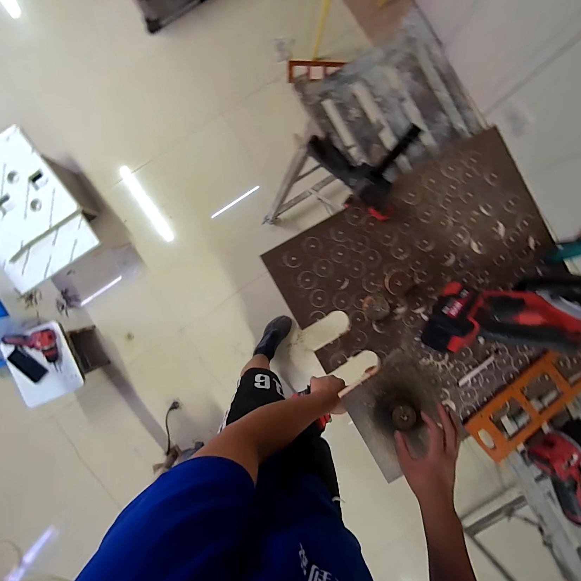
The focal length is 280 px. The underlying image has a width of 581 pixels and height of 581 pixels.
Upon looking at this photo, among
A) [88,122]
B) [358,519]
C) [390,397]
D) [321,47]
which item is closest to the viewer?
[390,397]

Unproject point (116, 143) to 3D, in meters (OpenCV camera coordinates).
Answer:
(-0.929, -0.787, 1.477)

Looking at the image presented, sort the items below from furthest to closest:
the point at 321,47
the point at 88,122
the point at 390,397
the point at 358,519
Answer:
the point at 321,47
the point at 88,122
the point at 358,519
the point at 390,397

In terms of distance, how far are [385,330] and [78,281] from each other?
5.046 ft

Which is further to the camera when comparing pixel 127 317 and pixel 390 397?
pixel 127 317

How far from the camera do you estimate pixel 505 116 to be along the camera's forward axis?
4.554 feet

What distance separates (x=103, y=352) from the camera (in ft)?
4.722

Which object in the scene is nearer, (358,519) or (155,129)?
(358,519)

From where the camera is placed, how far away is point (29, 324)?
1.378 m

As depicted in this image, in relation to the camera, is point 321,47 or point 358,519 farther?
point 321,47

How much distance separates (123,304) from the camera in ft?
4.735

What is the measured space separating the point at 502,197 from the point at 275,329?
109.0cm

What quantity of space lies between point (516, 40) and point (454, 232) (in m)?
1.201

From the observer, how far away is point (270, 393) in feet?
2.535

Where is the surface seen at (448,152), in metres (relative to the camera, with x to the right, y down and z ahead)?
(0.323, -0.283, 0.564)

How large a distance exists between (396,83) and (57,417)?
1936 mm

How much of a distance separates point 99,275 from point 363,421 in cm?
147.3

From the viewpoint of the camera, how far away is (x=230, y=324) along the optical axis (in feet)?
4.848

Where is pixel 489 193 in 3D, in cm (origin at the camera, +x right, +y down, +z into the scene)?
(40.5, -19.7, 56.3)

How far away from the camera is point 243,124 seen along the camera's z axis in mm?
1515

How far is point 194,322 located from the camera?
1482mm

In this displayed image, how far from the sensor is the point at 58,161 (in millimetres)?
1336

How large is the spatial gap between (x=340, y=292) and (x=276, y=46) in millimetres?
1504
